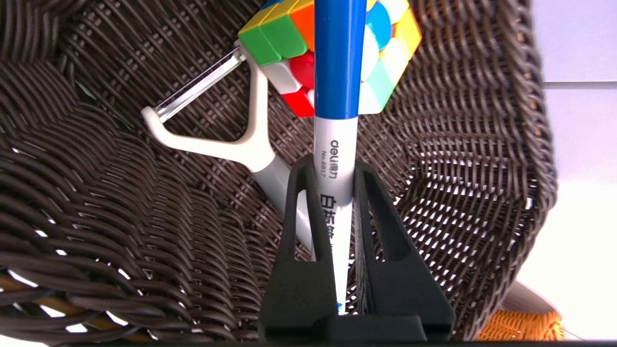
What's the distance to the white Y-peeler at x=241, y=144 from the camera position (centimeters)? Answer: Its depth is about 16.1 cm.
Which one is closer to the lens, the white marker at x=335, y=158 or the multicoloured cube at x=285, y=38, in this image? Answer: I'd say the white marker.
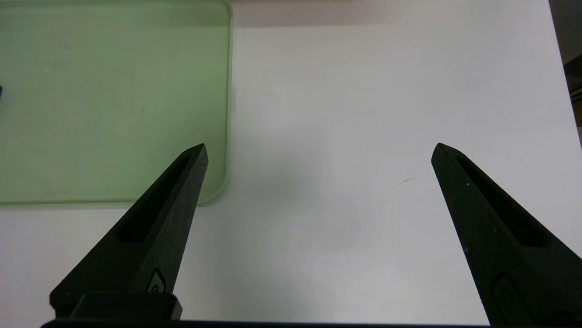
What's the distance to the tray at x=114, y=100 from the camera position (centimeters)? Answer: Its depth is about 35.8 cm.
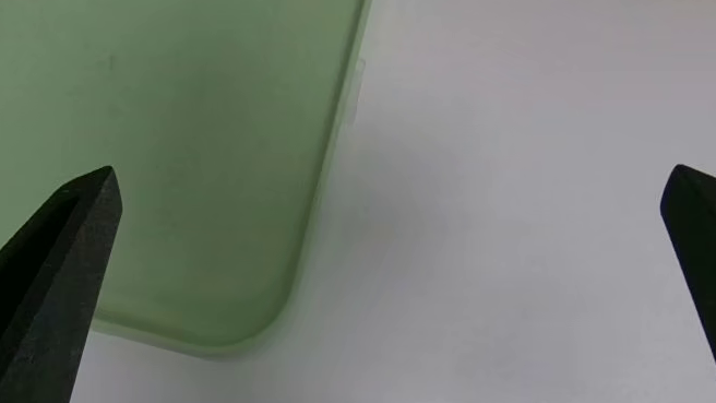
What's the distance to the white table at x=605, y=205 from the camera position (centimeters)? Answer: Its depth is about 30.6 cm.
